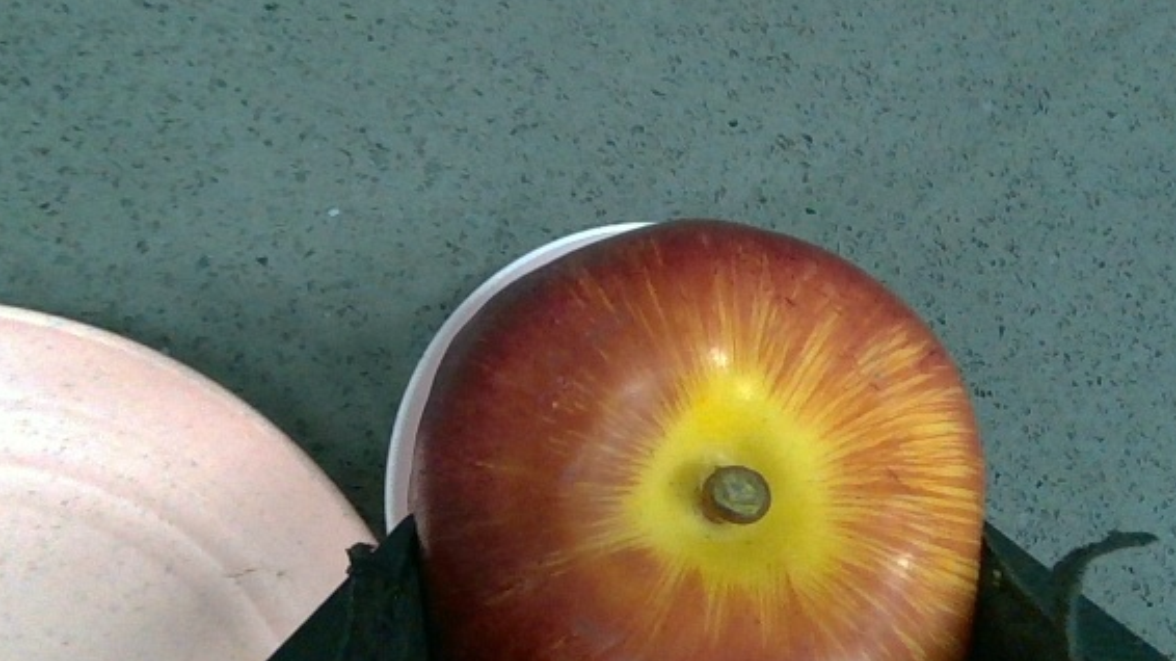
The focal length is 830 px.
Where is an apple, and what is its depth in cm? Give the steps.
Pixel: (699, 466)
Edges: (420, 539), (979, 539)
Span in pixels = 979 - 420 = 559 px
Actual span ≈ 6.1 cm
Depth = focal length * actual span / span in pixels = 830 * 6.1 / 559 = 9.1 cm
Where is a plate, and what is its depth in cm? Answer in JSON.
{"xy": [144, 537], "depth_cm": 18.2}
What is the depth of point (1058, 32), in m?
0.30
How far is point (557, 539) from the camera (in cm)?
8.5
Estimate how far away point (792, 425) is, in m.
0.09
